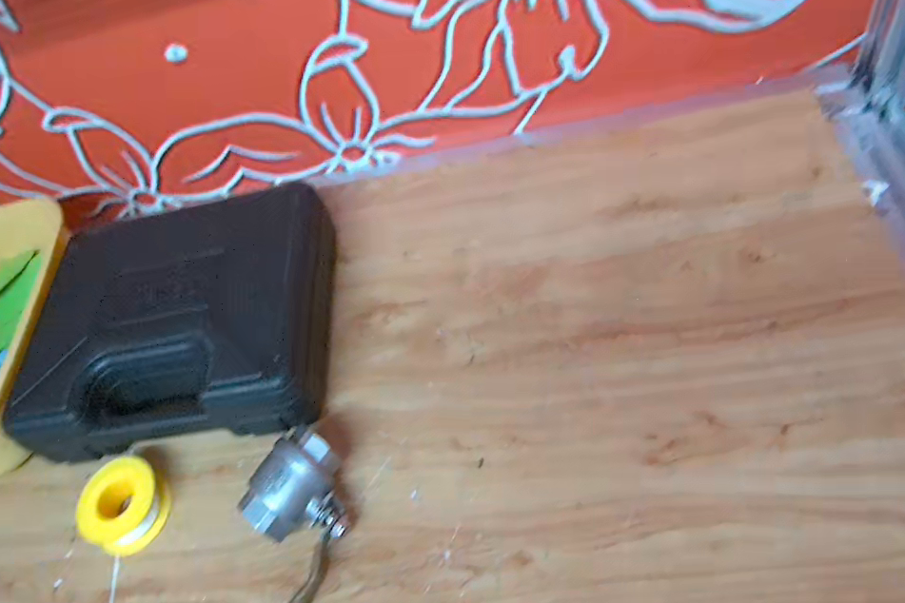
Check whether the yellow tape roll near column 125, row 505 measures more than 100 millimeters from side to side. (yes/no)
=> no
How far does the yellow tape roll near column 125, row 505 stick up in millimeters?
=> 26
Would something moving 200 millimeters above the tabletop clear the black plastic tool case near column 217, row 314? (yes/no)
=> yes
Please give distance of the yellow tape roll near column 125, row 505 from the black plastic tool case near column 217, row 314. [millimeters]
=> 150
